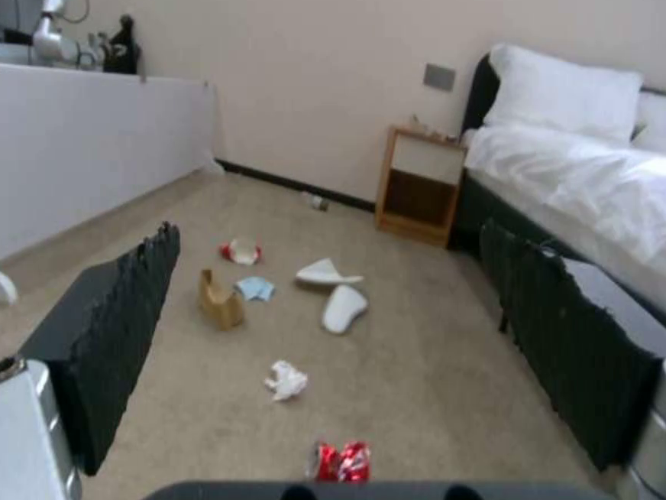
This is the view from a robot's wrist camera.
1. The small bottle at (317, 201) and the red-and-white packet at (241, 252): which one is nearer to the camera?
The red-and-white packet is closest.
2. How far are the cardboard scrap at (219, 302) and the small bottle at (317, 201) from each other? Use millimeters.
roughly 1199 mm
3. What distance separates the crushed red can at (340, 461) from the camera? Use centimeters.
Depth: 69.6 cm.
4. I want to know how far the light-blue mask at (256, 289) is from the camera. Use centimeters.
Close to 123.9 cm.
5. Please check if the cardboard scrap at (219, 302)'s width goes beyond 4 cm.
yes
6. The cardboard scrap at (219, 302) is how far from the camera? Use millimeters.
Approximately 1101 mm.
